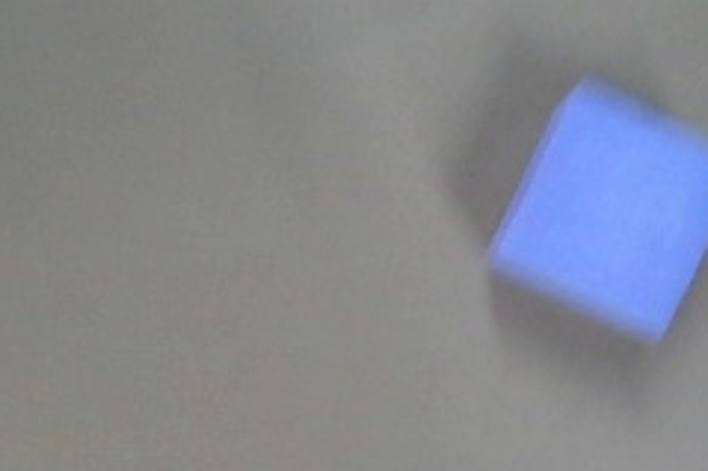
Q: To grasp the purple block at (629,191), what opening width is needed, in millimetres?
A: 60
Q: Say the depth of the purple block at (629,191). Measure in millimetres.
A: 357
